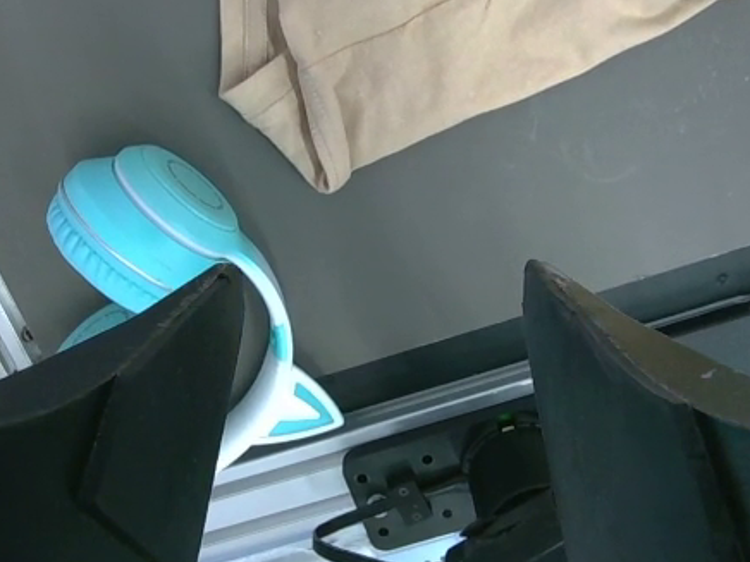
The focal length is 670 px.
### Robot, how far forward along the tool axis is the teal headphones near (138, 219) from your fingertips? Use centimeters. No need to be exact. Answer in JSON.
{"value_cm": 9}

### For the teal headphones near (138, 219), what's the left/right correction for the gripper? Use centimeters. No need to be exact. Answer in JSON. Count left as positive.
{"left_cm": 10}

